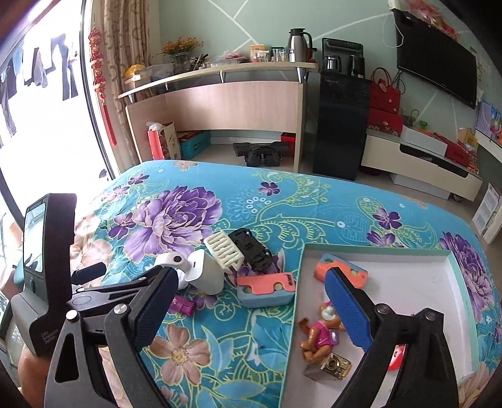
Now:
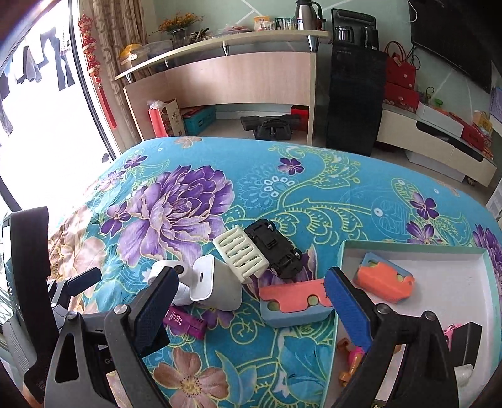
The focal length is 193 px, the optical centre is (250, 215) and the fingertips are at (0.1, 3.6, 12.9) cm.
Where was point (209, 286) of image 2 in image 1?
[200, 270]
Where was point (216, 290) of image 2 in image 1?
[204, 273]
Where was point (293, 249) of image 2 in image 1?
[264, 249]
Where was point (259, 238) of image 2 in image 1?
[239, 242]
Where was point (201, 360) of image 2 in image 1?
[189, 333]
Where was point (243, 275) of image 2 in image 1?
[225, 264]
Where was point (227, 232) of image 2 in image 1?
[215, 234]
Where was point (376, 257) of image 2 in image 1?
[333, 256]
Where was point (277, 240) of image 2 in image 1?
[252, 243]
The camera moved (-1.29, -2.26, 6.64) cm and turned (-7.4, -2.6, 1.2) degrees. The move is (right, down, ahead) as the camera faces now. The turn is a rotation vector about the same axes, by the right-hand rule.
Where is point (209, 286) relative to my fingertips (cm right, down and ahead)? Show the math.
Match in image 1: (200, 270)
Lens distortion: small
Without the rotation = (200, 270) rotated by (7.4, 2.6, -1.2) degrees = (211, 244)
Disparity in y = 244 - 286 = -42 px
Pixels from centre = 244 - 215 = 29 px
Depth = (focal length · move down - pixels from centre · move ahead) / disparity = (193 · (-2.26) - 29 · 6.64) / (-42) = (-436.18 - 192.56) / (-42) = -628.74 / (-42) = 15.0 cm
Right of the camera ≈ -3.4 cm
Down from the camera ≈ 5.9 cm
Offset = (right, down, depth) - fingertips = (-3.4, 5.9, 15.0) - (0.1, 3.6, 12.9) = (-3.5, 2.3, 2.1) cm
Would the fingertips close on that exact spot? no
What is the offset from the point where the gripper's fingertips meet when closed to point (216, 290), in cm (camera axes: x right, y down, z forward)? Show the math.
Match in image 1: (204, 273)
Lens distortion: small
Without the rotation = (204, 273) rotated by (7.4, 2.6, -1.2) degrees = (215, 247)
Disparity in y = 247 - 290 = -43 px
Pixels from centre = 247 - 215 = 32 px
Depth = (focal length · move down - pixels from centre · move ahead) / disparity = (193 · (-2.26) - 32 · 6.64) / (-43) = (-436.18 - 212.48) / (-43) = -648.66 / (-43) = 15.1 cm
Right of the camera ≈ -2.9 cm
Down from the camera ≈ 6.2 cm
Offset = (right, down, depth) - fingertips = (-2.9, 6.2, 15.1) - (0.1, 3.6, 12.9) = (-3.0, 2.6, 2.2) cm
Would the fingertips close on that exact spot? no
